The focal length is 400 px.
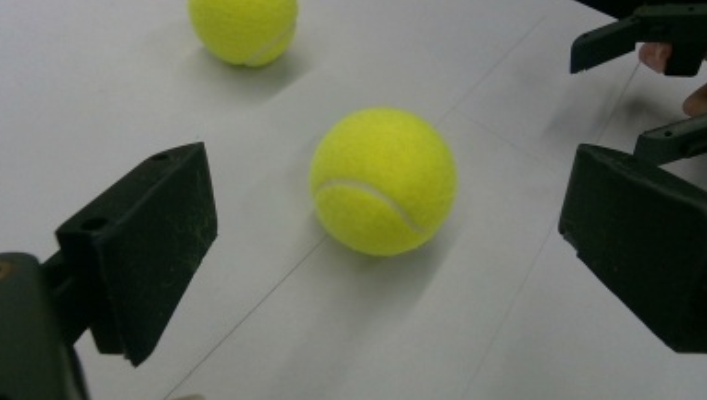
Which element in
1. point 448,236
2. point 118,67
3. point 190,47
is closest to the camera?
point 448,236

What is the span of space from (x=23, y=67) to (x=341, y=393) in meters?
0.26

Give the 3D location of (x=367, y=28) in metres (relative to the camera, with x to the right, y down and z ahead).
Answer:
(0.011, -0.137, 0.316)

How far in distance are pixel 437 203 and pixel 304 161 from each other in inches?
3.57

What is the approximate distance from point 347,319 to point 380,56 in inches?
7.96

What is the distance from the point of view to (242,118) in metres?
0.24

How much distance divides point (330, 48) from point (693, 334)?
0.27 m

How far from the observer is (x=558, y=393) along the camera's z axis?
170mm

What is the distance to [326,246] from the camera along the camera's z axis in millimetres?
195

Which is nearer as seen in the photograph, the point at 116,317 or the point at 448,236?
the point at 116,317

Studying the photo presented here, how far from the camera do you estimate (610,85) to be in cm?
32.5

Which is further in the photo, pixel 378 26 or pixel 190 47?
pixel 378 26

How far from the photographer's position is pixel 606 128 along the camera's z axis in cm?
29.0

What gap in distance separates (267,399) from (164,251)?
0.10m

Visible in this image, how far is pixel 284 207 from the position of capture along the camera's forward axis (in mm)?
204

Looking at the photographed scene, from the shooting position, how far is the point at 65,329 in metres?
0.06

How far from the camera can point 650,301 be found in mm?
70

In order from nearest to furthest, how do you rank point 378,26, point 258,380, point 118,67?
point 258,380 < point 118,67 < point 378,26

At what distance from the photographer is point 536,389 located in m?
0.17

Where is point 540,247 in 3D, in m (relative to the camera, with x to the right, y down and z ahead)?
(0.102, 0.026, 0.216)

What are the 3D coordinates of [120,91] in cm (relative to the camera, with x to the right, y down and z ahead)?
(-13.6, -6.4, 23.4)

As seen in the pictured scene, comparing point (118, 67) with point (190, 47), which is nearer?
point (118, 67)

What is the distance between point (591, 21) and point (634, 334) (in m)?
0.32
